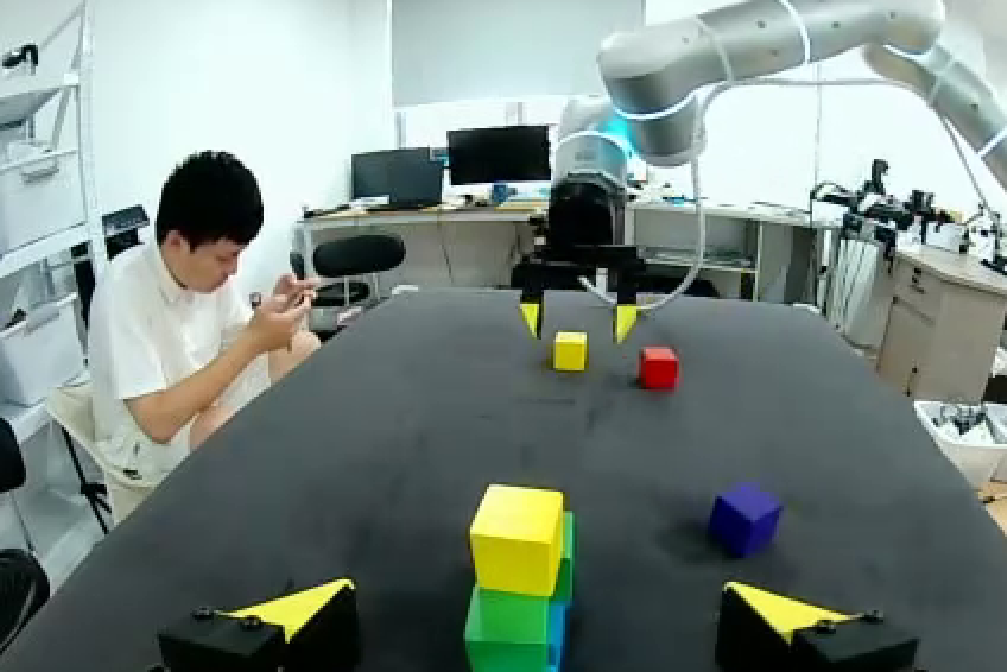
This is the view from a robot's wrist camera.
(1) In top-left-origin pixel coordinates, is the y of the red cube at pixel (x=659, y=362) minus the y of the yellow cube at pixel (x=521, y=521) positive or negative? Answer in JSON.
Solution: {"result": "negative"}
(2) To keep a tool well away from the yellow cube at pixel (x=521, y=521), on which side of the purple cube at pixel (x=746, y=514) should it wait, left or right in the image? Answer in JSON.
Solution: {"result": "right"}
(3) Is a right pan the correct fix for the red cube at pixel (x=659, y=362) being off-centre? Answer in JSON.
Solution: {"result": "yes"}
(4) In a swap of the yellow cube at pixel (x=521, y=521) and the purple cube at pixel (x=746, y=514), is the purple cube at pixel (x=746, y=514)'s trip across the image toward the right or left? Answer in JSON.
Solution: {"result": "left"}
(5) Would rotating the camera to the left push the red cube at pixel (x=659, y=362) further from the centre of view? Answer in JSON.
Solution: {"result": "yes"}
